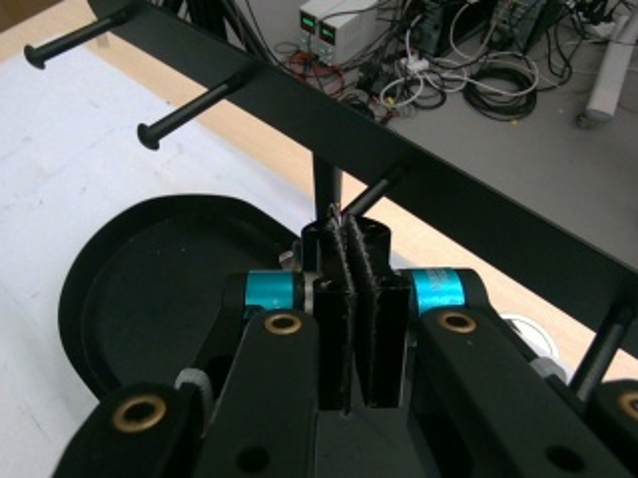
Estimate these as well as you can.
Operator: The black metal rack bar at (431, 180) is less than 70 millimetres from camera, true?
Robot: Nope.
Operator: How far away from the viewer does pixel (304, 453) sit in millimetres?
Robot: 47
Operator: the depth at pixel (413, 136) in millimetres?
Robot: 1353
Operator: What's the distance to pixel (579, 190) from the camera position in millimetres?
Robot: 1253
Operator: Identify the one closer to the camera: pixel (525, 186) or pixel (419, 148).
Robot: pixel (419, 148)
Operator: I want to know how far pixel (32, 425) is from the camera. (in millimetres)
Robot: 256
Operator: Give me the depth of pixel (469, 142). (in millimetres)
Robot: 1337
